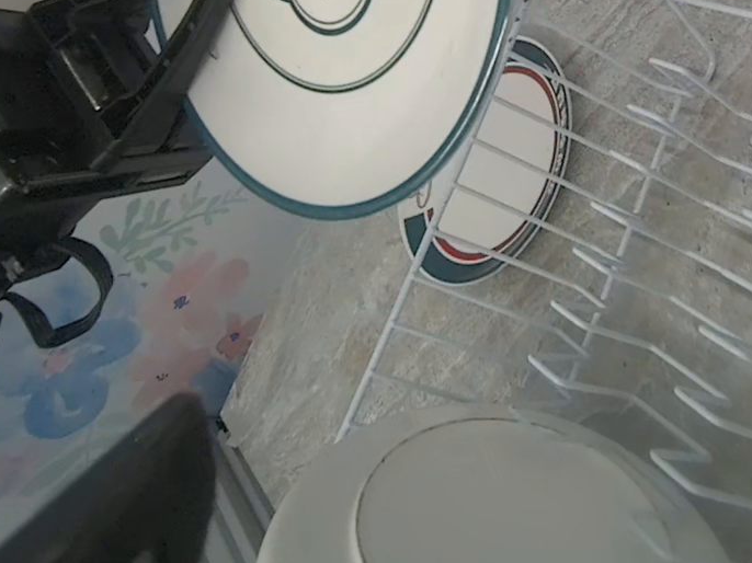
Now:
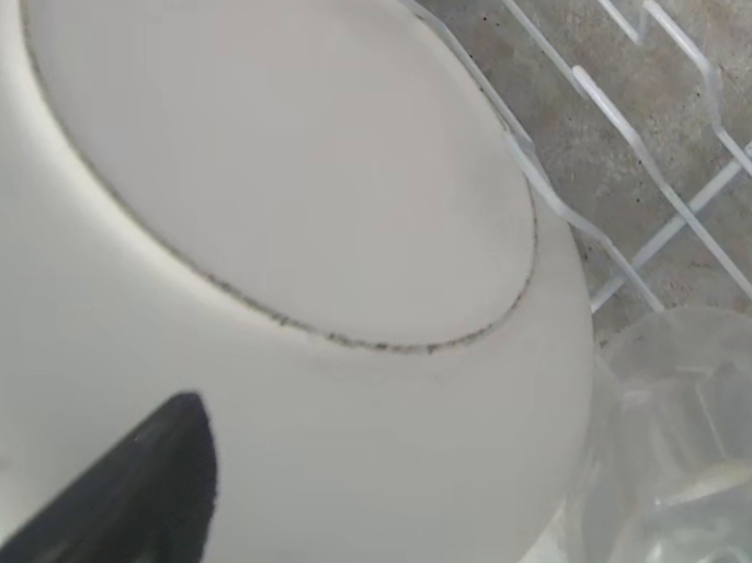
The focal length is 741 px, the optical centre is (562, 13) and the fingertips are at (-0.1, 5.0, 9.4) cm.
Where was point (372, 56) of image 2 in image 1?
[547, 477]
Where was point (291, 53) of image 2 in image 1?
[502, 491]
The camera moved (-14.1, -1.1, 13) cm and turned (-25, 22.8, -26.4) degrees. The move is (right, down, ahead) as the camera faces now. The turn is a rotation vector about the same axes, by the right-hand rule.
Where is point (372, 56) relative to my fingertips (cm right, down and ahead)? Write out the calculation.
Match in image 1: (547, 477)
Lens distortion: small
Without the rotation = (547, 477) rotated by (25, -22.8, 26.4) degrees = (128, 24)
Disparity in x = 128 - 372 = -244 px
Pixels from centre = 128 - 562 = -434 px
Depth = (focal length × move right - pixels from centre × move ahead) / disparity = (741 × (-14.1) - (-434) × 13) / (-244) = (-10448.1 - (-5642)) / (-244) = -4806.1 / (-244) = 19.7 cm
Right of the camera = (x - centre x) × depth / focal length = (372 - 562) × 19.7 / 741 = -5.1 cm
Down from the camera = (y - centre y) × depth / focal length = (56 - 13) × 19.7 / 741 = 1.1 cm
From the fingertips = (right, down, depth) - fingertips = (-5.1, 1.1, 19.7) - (-0.1, 5.0, 9.4) = (-5.0, -3.9, 10.3) cm
Is that point where the fingertips would close? no
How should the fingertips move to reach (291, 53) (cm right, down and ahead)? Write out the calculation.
Match in image 1: (502, 491)
Lens distortion: small, but non-square pixels can throw off triangulation
Depth ≈ 17.7 cm
Right of the camera = (x - centre x) × depth / focal length = (291 - 562) × 17.7 / 741 = -6.5 cm
Down from the camera = (y - centre y) × depth / focal length = (53 - 13) × 17.7 / 741 = 1.0 cm
From the fingertips = (right, down, depth) - fingertips = (-6.5, 1.0, 17.7) - (-0.1, 5.0, 9.4) = (-6.4, -4.0, 8.3) cm
Is that point where the fingertips would close? no
